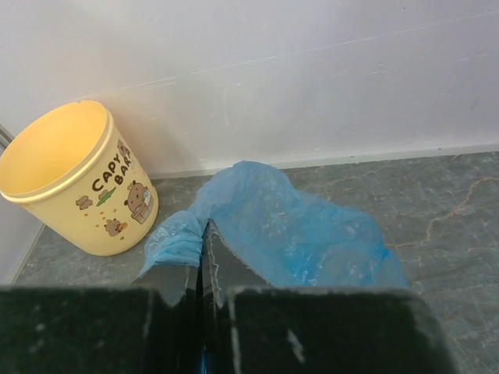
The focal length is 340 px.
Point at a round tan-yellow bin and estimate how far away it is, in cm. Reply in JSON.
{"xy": [69, 173], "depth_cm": 51.7}
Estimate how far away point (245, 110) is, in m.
0.64
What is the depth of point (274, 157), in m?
0.72
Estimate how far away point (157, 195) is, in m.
0.78
